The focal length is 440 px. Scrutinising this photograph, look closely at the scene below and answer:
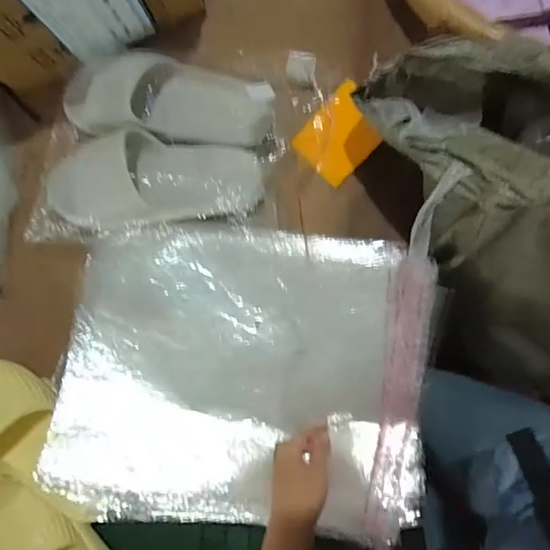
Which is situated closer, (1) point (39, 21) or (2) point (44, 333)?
(1) point (39, 21)

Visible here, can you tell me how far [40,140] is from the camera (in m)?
0.60

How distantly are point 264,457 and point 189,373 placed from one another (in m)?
0.13

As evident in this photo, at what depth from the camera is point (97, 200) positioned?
525mm

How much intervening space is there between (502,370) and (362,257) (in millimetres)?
307

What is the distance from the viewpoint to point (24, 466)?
51.4cm

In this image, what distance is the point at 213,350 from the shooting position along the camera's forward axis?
526 millimetres

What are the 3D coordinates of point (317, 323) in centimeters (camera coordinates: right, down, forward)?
(5.0, 5.7, 51.9)

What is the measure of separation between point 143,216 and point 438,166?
328 millimetres

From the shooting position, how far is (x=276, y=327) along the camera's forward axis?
524 millimetres

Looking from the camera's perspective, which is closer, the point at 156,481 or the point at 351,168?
the point at 156,481

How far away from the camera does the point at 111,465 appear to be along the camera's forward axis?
1.587 feet

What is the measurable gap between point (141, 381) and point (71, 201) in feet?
0.77

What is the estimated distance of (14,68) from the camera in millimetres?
542

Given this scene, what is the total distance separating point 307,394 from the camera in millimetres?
525

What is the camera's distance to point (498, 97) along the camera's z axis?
0.52m

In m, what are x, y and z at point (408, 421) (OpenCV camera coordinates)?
(0.153, 0.169, 0.508)

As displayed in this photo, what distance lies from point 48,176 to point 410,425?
1.772ft

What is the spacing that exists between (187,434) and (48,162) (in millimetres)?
383

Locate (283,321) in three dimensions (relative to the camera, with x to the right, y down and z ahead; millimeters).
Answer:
(9, 56, 523)
